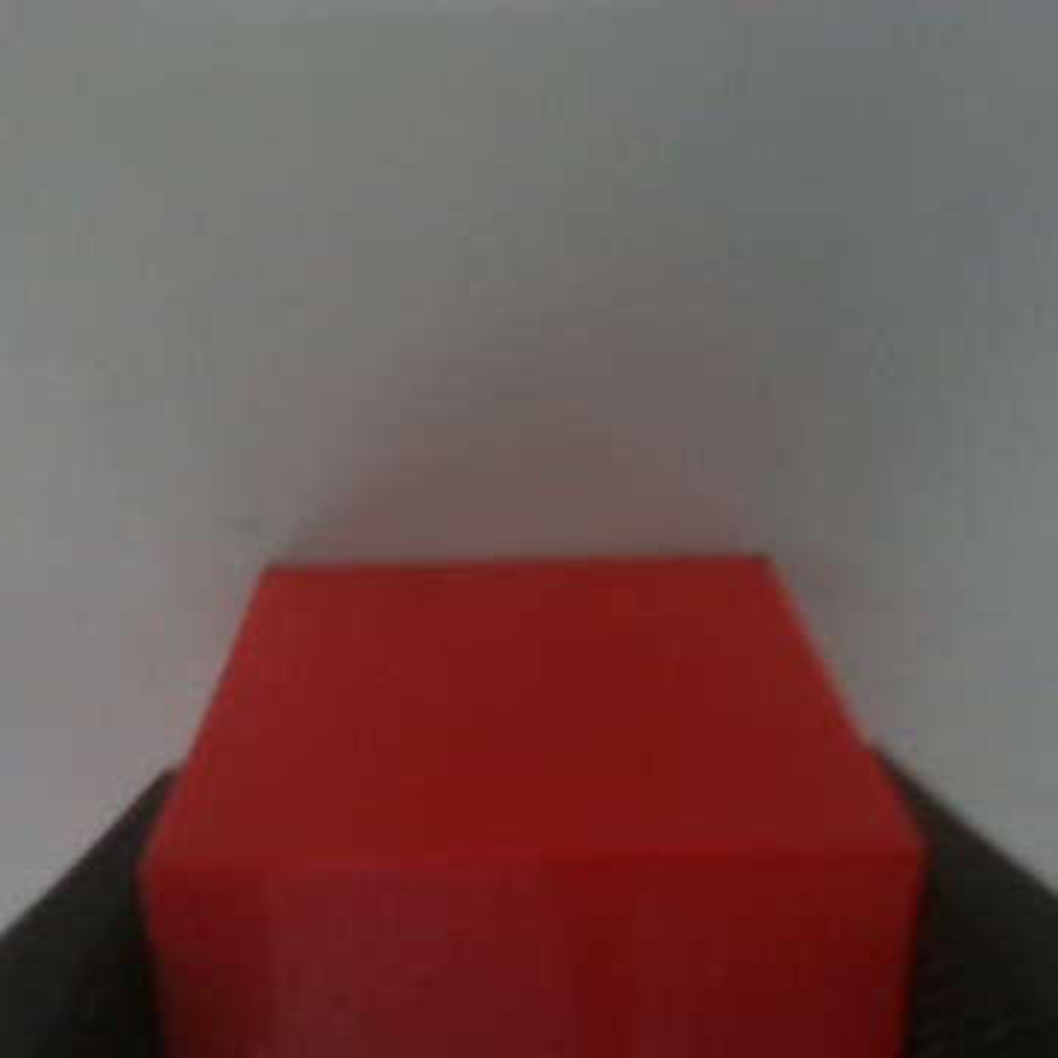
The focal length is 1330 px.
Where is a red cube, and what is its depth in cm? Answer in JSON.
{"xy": [536, 839], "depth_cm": 8.8}
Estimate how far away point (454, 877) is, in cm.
8.6
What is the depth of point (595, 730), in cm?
10.1
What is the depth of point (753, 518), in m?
0.133
